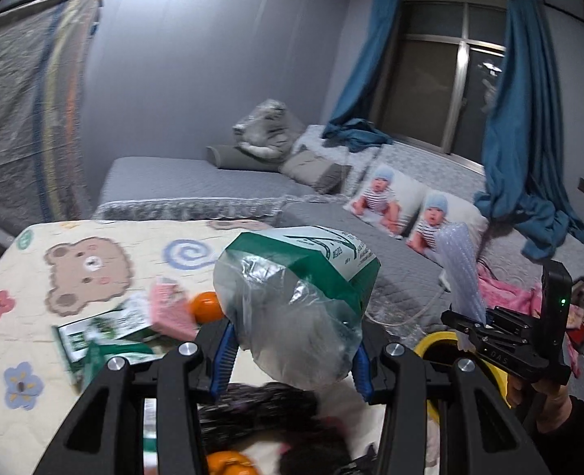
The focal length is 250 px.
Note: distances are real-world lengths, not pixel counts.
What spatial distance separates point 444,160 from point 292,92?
151.7 cm

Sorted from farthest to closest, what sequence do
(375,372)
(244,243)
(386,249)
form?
1. (386,249)
2. (244,243)
3. (375,372)

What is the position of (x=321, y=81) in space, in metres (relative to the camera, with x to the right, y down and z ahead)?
(0.300, -1.611, 2.212)

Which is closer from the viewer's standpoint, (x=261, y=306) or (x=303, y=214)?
(x=261, y=306)

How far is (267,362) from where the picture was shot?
9.8 centimetres

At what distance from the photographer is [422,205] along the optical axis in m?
1.259

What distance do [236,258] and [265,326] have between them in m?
0.030

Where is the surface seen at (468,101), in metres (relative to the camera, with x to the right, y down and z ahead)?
(1.395, -1.074, 1.389)

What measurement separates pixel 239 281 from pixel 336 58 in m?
2.843

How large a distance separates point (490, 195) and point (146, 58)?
2.346 meters

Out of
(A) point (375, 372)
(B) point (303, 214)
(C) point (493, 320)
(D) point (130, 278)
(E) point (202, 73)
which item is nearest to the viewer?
(A) point (375, 372)

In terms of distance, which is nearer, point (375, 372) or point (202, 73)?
point (375, 372)

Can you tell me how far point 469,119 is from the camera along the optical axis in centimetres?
143.3

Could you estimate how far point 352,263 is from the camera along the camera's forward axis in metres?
0.112

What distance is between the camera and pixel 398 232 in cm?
127.1

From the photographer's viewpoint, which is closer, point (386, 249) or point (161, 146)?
point (386, 249)

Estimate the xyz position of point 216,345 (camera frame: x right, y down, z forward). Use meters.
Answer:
(-0.028, 0.040, 0.083)

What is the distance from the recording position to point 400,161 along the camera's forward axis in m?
1.497

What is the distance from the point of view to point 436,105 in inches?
62.84

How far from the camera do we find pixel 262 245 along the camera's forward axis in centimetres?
10.5

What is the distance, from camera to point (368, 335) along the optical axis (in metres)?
0.090

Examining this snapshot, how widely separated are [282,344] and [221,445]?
173 millimetres

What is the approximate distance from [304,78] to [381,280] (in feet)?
6.888
